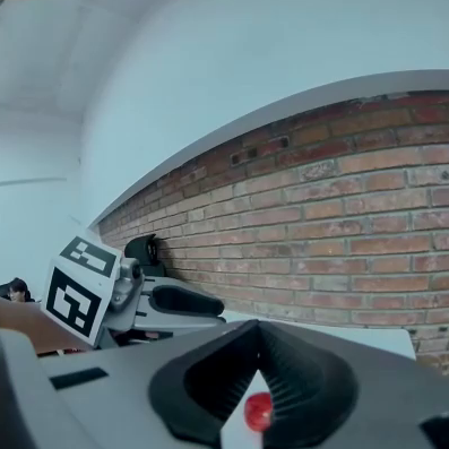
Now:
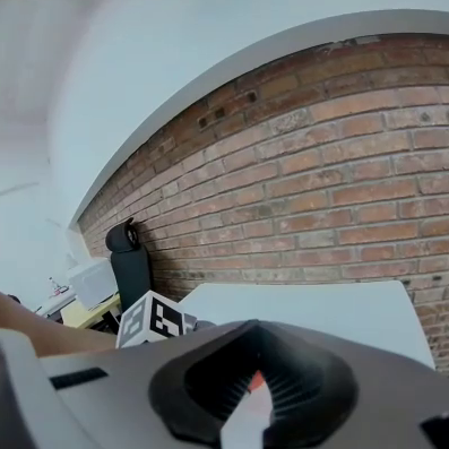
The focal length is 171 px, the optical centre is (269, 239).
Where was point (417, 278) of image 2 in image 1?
[424, 329]
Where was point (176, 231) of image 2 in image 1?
[196, 254]
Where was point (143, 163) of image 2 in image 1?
[172, 185]
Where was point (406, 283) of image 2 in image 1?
[412, 332]
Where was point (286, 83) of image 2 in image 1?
[317, 133]
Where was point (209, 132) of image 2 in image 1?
[240, 169]
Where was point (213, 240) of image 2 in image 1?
[230, 269]
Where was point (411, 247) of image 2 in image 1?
[420, 299]
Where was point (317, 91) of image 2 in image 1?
[346, 143]
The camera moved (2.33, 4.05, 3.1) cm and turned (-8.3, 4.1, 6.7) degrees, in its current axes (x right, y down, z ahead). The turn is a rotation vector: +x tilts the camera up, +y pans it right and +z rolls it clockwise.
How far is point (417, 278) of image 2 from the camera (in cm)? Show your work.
Same point in image 1: (424, 329)
Lens distortion: too large to triangulate
Estimated depth ~ 41.2 cm
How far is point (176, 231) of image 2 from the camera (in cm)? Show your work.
Same point in image 1: (196, 254)
Lens distortion: too large to triangulate
Estimated depth ~ 69.6 cm
